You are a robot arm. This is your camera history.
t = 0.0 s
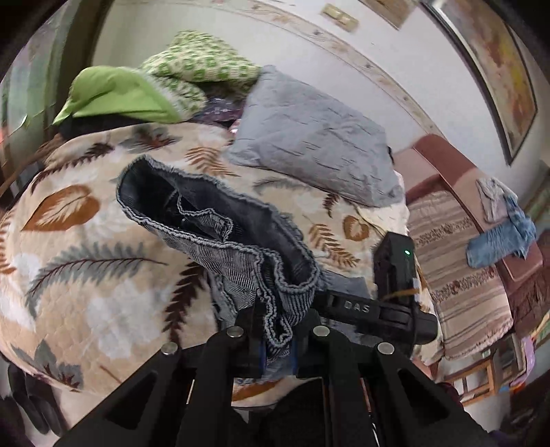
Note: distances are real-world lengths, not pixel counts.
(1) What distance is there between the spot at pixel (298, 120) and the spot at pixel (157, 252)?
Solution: 0.554 meters
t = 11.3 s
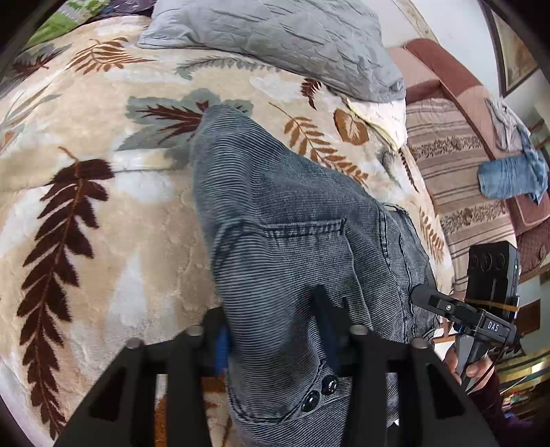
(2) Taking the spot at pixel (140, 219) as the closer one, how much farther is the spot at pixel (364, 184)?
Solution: 0.171 meters
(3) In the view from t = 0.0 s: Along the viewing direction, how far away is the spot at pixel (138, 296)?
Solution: 0.227 meters
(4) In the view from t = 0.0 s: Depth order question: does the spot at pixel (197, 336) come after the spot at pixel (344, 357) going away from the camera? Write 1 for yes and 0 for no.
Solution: 1
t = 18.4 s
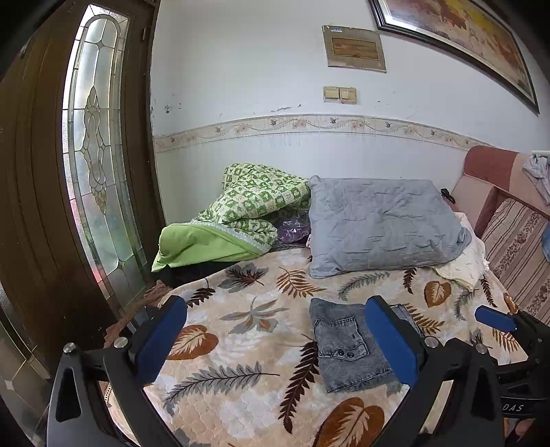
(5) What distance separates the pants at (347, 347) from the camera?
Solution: 0.369 meters
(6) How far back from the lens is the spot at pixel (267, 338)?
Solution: 0.434 meters
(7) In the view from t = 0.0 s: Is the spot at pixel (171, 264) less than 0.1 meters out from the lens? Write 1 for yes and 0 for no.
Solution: 0
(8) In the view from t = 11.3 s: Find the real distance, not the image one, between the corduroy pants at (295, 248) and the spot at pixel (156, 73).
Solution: 0.278 meters
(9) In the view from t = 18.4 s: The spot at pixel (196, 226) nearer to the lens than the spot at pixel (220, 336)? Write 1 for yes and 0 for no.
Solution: 0
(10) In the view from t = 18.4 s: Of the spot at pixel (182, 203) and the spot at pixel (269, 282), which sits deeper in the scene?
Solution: the spot at pixel (182, 203)
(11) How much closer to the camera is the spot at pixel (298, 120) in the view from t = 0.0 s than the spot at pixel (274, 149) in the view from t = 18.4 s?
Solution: 0.431 meters
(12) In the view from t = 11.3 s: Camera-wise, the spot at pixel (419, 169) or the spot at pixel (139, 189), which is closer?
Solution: the spot at pixel (139, 189)
